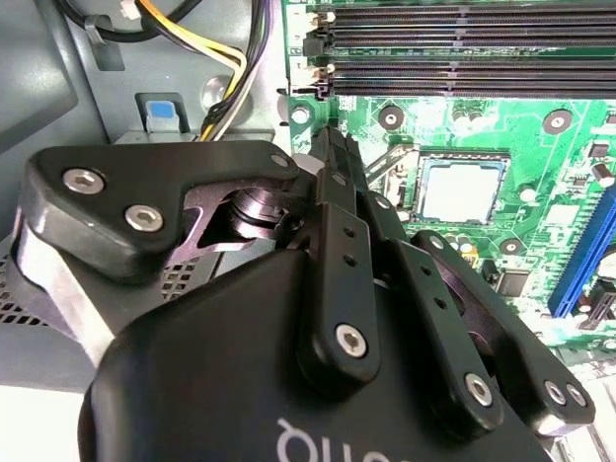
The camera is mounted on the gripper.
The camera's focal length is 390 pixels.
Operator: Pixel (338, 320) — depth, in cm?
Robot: roughly 7.1 cm
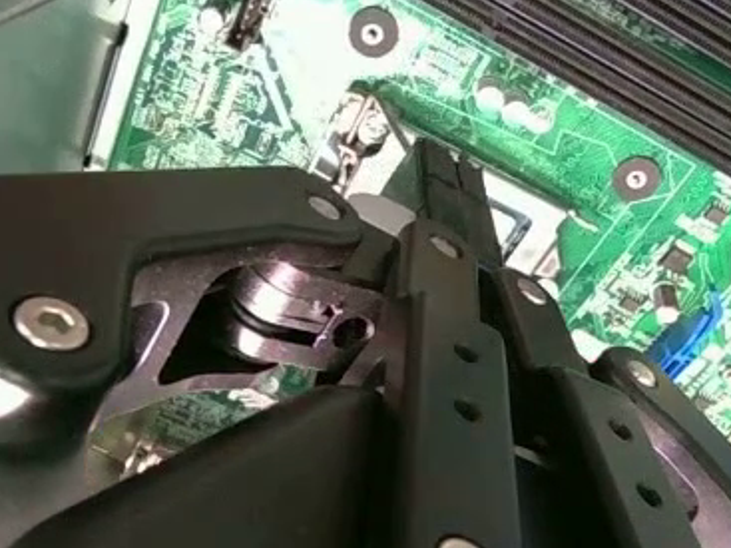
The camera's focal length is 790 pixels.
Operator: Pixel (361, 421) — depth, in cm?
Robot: roughly 9.0 cm
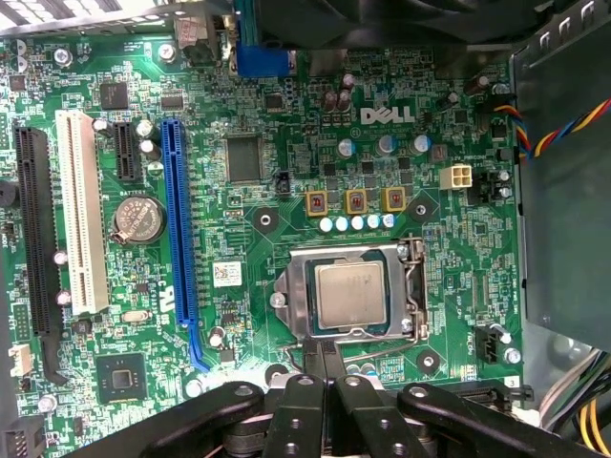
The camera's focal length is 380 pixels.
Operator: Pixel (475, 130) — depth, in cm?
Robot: roughly 18.6 cm
